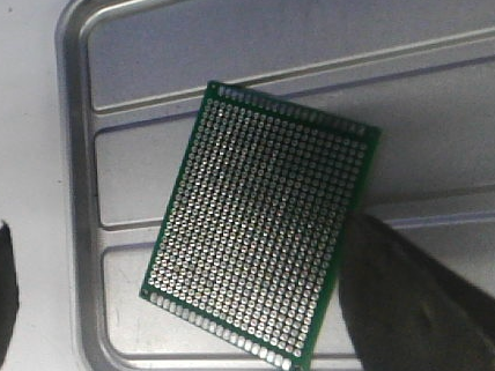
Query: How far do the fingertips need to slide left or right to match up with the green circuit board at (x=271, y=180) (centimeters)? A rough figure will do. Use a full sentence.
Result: The left/right displacement of the green circuit board at (x=271, y=180) relative to the tool tip is 3 centimeters right.
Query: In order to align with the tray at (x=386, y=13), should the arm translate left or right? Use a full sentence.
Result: For alignment with the tray at (x=386, y=13), the direction of travel is right.
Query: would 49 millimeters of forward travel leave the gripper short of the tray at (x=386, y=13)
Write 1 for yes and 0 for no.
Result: 1
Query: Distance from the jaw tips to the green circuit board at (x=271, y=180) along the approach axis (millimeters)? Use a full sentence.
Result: Only counting the approach direction, the green circuit board at (x=271, y=180) is forward of the fingertip plane by 72 millimeters.
